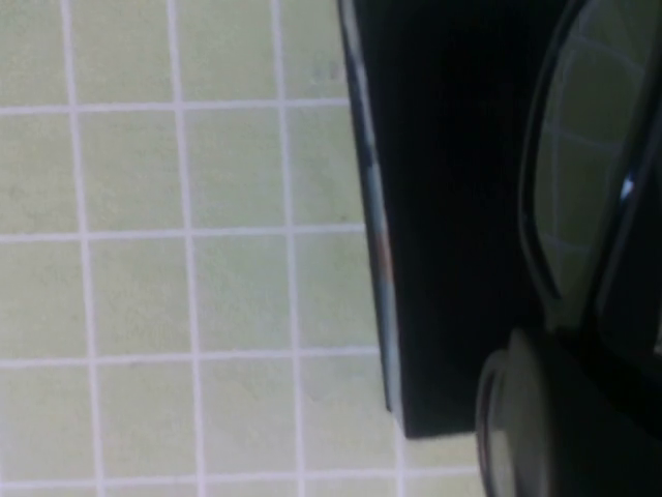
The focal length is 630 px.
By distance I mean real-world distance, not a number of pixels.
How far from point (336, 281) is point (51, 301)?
0.114 metres

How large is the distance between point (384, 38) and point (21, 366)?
18.7 cm

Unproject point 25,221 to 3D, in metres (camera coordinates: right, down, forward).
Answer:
(-0.119, -0.016, 0.248)

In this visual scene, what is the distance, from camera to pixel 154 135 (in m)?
0.250

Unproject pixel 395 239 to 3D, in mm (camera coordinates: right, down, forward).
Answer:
(23, -8, 218)

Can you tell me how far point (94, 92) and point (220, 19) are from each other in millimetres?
57

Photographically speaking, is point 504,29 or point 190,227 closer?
point 504,29

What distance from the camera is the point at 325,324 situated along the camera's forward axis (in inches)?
10.11

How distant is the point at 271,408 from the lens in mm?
258

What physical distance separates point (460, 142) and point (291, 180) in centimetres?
7.1

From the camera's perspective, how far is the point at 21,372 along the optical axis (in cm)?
25.2

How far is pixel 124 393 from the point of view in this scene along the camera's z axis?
254 mm

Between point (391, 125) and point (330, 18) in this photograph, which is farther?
point (330, 18)

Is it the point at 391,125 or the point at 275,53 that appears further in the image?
the point at 275,53

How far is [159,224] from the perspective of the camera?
252mm

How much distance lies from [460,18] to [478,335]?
10.9 centimetres

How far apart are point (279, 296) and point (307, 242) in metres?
0.025

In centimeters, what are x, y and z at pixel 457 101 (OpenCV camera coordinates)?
(4.4, -5.5, 21.7)

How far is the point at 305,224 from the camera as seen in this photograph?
0.836 feet

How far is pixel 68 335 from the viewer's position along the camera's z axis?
0.252 m

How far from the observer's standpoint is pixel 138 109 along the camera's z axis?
249 mm
